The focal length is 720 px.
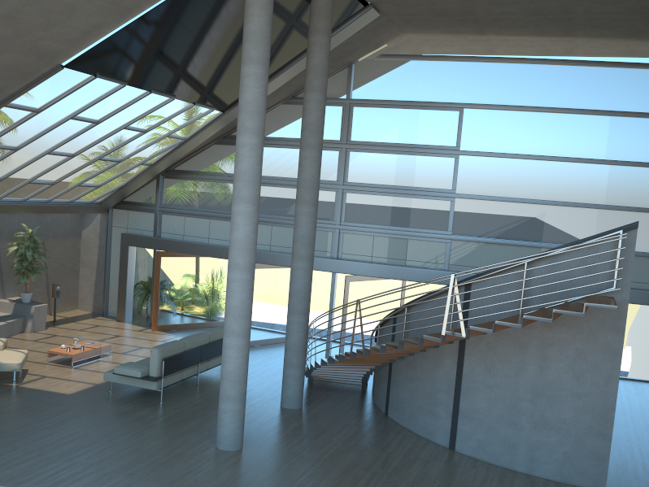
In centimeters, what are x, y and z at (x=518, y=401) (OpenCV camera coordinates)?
(272, 221, 1006)

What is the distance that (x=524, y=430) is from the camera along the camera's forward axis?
394 inches

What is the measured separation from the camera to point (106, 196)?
17943 millimetres

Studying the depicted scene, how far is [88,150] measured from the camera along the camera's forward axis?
14391 millimetres

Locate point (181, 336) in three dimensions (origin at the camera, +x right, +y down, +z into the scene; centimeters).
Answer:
(-344, 224, 1733)

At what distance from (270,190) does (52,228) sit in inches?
239

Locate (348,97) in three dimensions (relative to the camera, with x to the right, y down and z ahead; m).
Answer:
(0.52, -3.15, 15.76)

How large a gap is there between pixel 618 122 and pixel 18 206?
1267 cm

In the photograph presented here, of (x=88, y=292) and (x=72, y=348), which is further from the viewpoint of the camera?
(x=88, y=292)

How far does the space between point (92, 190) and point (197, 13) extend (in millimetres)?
7468

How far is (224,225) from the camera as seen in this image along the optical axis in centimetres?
1713

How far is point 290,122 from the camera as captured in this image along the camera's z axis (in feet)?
53.6

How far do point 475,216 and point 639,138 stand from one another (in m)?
3.53

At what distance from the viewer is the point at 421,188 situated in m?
15.4

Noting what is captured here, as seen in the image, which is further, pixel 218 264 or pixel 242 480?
pixel 218 264

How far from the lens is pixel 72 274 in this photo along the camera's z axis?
19350mm

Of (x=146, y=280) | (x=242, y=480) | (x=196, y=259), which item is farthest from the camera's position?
(x=146, y=280)

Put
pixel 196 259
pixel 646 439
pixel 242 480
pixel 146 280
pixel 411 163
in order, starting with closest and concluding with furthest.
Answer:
1. pixel 242 480
2. pixel 646 439
3. pixel 411 163
4. pixel 196 259
5. pixel 146 280

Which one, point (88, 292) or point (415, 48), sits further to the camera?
point (88, 292)

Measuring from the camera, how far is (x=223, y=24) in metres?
11.4

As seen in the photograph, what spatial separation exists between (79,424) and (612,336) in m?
7.65

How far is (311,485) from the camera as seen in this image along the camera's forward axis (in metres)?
9.02

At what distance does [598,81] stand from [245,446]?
32.8ft
